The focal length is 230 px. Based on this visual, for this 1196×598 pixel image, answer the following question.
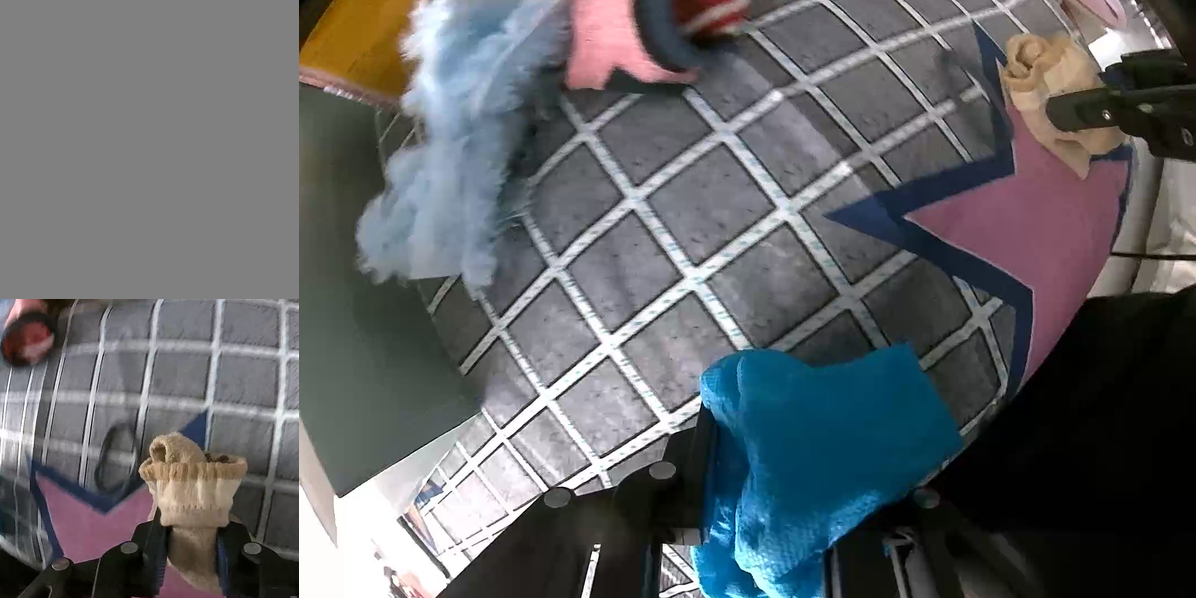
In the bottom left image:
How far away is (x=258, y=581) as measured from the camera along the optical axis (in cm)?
5.6

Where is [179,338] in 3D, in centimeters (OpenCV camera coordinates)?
(1.7, -7.1, 13.3)

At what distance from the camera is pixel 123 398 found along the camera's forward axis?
14.9 cm

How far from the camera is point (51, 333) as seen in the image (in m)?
0.166

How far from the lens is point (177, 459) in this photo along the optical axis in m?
0.103

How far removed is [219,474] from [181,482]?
0.056 ft

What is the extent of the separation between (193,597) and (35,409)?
0.635 ft

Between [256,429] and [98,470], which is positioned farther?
[98,470]

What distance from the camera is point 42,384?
18.1 centimetres

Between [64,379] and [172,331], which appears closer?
[172,331]

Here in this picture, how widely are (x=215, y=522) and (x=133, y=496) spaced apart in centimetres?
6.6

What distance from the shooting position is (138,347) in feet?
0.473

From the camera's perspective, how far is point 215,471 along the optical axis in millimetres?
92

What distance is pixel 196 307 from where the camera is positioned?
0.127 metres

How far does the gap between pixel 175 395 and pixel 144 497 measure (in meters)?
0.066

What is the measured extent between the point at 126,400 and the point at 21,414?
117 mm

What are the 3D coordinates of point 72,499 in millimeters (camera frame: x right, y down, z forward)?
(-60, 38, 164)

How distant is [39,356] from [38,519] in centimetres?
14.3

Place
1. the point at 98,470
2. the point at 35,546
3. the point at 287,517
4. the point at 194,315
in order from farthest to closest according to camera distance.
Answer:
1. the point at 35,546
2. the point at 98,470
3. the point at 194,315
4. the point at 287,517

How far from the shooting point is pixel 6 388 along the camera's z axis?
207 mm

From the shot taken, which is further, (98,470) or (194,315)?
(98,470)

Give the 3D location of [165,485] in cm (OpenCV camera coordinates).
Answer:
(0.7, 1.6, 9.9)

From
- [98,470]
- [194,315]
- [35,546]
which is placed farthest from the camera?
[35,546]
